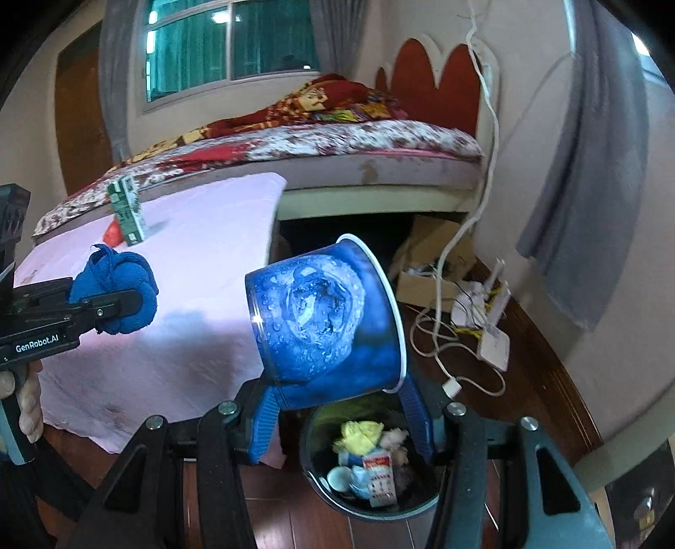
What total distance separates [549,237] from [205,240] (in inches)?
28.15

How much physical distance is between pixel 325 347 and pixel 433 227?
3.198ft

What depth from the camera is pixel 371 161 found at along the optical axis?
712mm

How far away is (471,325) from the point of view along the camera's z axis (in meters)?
0.753

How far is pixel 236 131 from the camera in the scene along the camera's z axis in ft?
3.941

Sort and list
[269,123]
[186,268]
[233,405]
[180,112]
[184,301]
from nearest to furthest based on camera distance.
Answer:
[233,405]
[184,301]
[186,268]
[269,123]
[180,112]

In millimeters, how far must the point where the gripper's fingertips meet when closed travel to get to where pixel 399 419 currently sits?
426

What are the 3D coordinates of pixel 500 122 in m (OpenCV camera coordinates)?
(0.570, -0.603, 0.648)

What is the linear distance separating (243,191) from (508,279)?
0.898 meters

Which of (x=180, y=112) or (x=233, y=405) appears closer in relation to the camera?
(x=233, y=405)

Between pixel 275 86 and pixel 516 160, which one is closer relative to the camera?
pixel 516 160

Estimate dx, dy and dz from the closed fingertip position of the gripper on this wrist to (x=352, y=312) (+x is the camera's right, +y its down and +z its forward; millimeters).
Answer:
(3, -29, -36)

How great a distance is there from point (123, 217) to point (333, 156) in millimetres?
573

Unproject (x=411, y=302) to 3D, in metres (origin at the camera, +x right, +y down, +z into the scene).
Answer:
(0.240, 0.039, 0.855)

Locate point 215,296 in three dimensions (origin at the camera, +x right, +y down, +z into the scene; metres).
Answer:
(-0.130, 0.006, 0.249)

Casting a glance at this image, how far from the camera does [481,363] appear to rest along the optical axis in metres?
0.676

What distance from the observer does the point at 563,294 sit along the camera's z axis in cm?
40.3

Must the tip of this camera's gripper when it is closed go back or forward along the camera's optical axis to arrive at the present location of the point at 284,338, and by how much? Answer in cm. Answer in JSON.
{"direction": "back", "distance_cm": 3.8}

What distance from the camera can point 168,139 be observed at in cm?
144.7

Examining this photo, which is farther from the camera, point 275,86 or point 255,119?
point 275,86

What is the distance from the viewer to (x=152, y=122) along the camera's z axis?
1418mm

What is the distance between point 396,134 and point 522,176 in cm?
44.2

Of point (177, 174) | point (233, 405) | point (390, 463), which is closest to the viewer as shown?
point (233, 405)

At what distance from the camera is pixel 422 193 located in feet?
2.693

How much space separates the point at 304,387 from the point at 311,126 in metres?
1.302

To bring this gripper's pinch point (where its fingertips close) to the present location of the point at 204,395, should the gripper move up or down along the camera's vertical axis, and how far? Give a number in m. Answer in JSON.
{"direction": "down", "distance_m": 0.098}

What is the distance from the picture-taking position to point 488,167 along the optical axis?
0.771 metres
